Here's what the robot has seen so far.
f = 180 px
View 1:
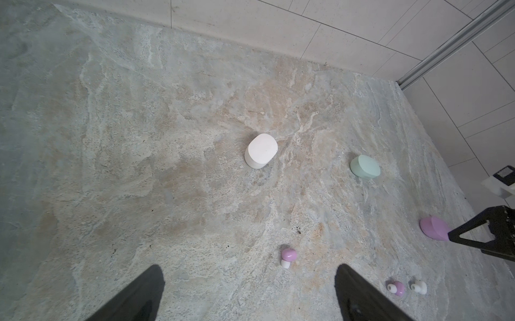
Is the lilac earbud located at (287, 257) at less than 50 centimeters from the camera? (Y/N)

Y.

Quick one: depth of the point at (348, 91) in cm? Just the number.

47.2

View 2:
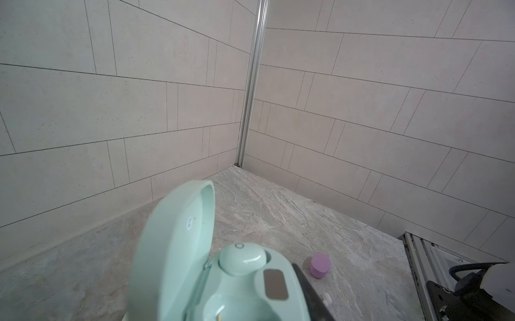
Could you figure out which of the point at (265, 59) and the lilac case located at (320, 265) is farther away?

point at (265, 59)

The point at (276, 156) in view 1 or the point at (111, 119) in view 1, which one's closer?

point at (111, 119) in view 1

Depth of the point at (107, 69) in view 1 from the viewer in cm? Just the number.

24.9

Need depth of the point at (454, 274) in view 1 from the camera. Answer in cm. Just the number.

35.5

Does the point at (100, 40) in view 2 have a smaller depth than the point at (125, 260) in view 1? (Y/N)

N.

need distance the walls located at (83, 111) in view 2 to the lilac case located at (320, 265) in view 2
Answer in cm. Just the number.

60.8

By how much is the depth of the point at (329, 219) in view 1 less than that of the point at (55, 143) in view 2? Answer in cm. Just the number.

5.6

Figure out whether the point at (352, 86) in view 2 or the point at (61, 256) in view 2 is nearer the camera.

point at (61, 256) in view 2

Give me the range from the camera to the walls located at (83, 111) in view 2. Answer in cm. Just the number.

36.8

